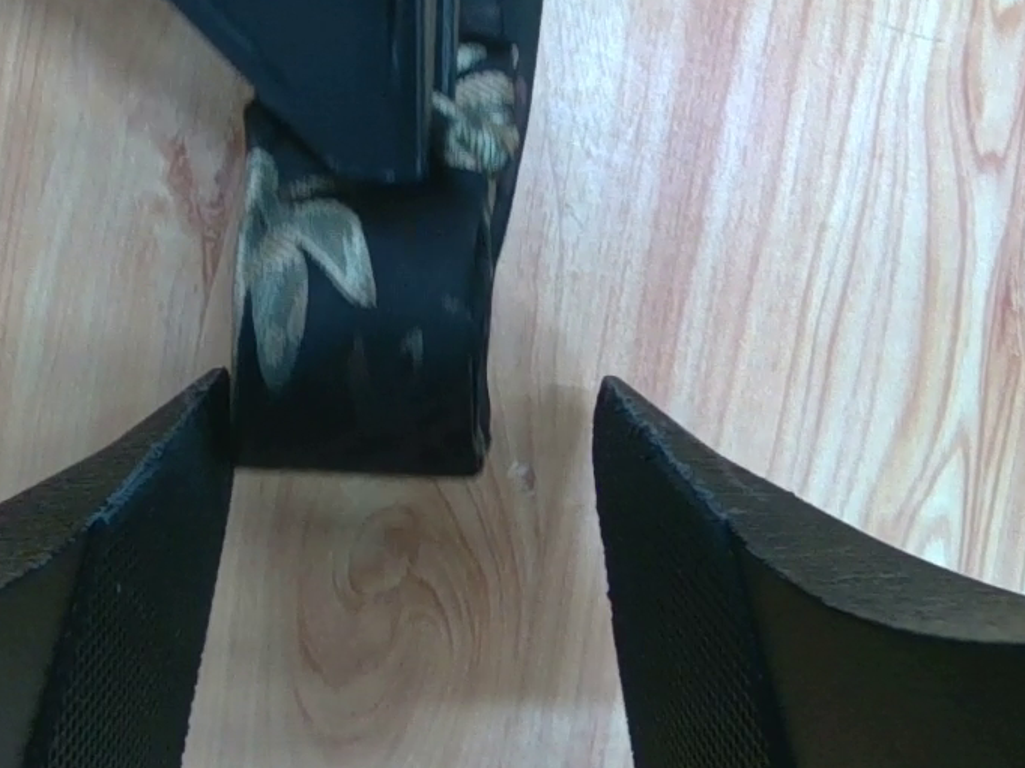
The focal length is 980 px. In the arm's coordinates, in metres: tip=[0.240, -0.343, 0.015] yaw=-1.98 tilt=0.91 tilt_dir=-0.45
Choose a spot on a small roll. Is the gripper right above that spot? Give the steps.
Small roll: pixel (364, 322)
Spot straight below the gripper: (413, 406)
Gap right in the picture: about -0.007 m
Gap up in the picture: about 0.012 m
Picture right, in the arm's axes = (cos(yaw), sin(yaw)) = (cos(-1.98), sin(-1.98)) = (-0.398, -0.917)
Picture up, in the arm's axes = (-sin(yaw), cos(yaw)) = (0.917, -0.398)
Move = gap right * picture right + gap up * picture up = -0.007 * (-0.398, -0.917) + 0.012 * (0.917, -0.398) = (0.014, 0.002) m
Target = tip + move = (0.240, -0.343) + (0.014, 0.002) = (0.254, -0.341) m
Length of the move = sqrt(0.014^2 + 0.002^2) = 0.014 m
Lined up (within 0.02 m)? 0.014 < 0.02, so yes
